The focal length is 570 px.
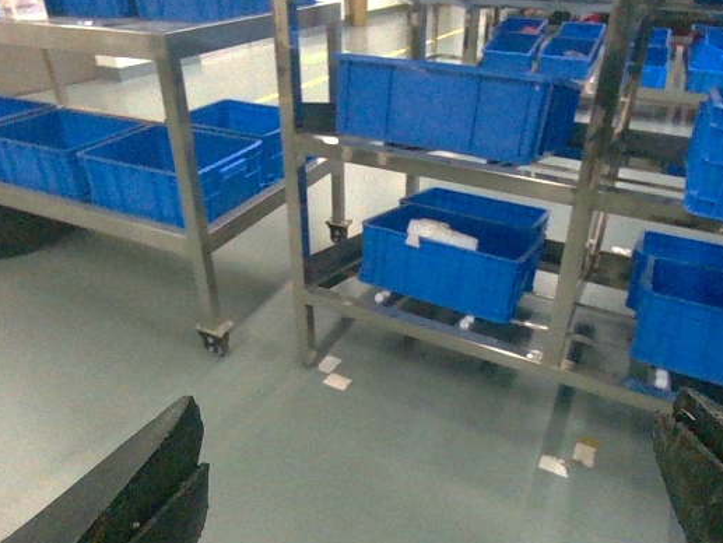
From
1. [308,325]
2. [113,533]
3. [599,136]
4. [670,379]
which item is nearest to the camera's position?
[113,533]

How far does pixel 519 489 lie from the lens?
4.120 ft

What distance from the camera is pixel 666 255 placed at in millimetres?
1655

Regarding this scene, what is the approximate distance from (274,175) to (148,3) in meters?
0.58

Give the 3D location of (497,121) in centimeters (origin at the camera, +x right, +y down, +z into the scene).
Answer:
(26.6, -29.5, 110.3)

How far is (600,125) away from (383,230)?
2.033ft

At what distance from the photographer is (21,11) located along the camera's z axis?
1.56 metres

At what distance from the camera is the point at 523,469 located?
51.30 inches

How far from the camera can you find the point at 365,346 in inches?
67.07

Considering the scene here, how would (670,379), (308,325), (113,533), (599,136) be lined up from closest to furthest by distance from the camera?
(113,533)
(599,136)
(670,379)
(308,325)

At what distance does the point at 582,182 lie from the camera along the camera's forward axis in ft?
3.28

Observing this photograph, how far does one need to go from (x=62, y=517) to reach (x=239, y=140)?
1.75 m

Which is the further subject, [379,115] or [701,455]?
[379,115]

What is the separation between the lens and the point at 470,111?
112.2 centimetres

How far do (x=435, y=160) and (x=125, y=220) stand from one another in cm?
93.0

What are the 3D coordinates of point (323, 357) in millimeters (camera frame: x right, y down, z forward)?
(-109, 253, 1666)

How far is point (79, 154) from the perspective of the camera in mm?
1624

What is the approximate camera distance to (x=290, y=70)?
1.22 meters

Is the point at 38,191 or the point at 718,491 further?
the point at 38,191

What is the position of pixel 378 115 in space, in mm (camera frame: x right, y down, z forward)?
(37, -336, 1223)

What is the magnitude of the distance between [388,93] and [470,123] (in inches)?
7.60

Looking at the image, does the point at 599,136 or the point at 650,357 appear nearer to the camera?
the point at 599,136

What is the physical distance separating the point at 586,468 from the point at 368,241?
2.496 feet
